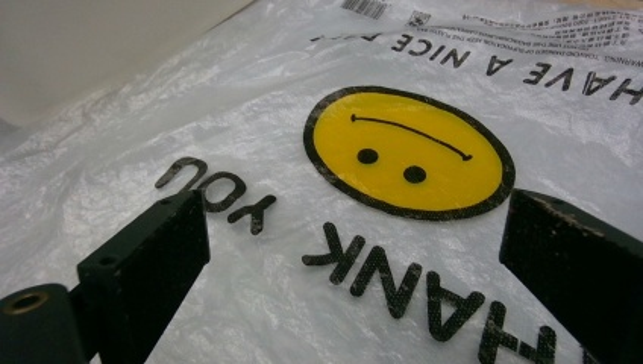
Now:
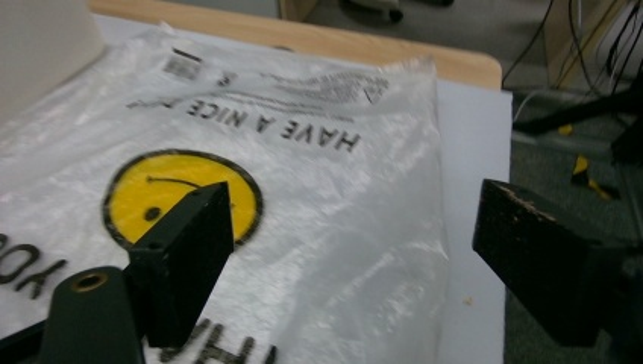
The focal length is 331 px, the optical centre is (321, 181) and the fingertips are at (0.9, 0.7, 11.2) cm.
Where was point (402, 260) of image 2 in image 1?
out of view
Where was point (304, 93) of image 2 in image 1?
[533, 35]
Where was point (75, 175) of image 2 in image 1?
[266, 106]
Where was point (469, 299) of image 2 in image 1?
out of view
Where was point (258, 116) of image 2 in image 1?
[489, 55]
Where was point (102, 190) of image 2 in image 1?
[301, 124]
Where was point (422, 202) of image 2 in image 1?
out of view
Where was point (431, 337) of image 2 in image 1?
out of view
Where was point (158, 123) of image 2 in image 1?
[355, 58]
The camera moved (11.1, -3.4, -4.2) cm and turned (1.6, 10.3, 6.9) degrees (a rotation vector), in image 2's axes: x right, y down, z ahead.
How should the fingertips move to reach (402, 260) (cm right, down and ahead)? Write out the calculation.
In image 1: out of view, so can't triangulate
Depth ≈ 20.7 cm
Right of the camera = (x - centre x) × depth / focal length = (402 - 321) × 20.7 / 331 = 5.1 cm
Down from the camera = (y - centre y) × depth / focal length = (260 - 181) × 20.7 / 331 = 4.9 cm
From the fingertips = (right, down, depth) - fingertips = (5.1, 4.9, 20.7) - (0.9, 0.7, 11.2) = (4.2, 4.2, 9.5) cm
Is that point where the fingertips would close? no
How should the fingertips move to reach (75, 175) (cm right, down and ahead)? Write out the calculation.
In image 1: (266, 106)
Lens distortion: small
With the camera's turn undone = (266, 106) rotated by (-1.6, -10.3, -6.9) degrees = (194, 123)
Disparity in x = 194 - 75 = 119 px
Pixels from centre = 194 - 321 = -127 px
Depth = (focal length × move right - pixels from centre × move ahead) / disparity = (331 × 11.1 - (-127) × (-4.2)) / 119 = (3674.1 - 533.4) / 119 = 3140.7 / 119 = 26.4 cm
Right of the camera ≈ -19.9 cm
Down from the camera ≈ -0.5 cm
From the fingertips = (right, down, depth) - fingertips = (-19.9, -0.5, 26.4) - (0.9, 0.7, 11.2) = (-20.8, -1.2, 15.2) cm
Is that point where the fingertips would close? no
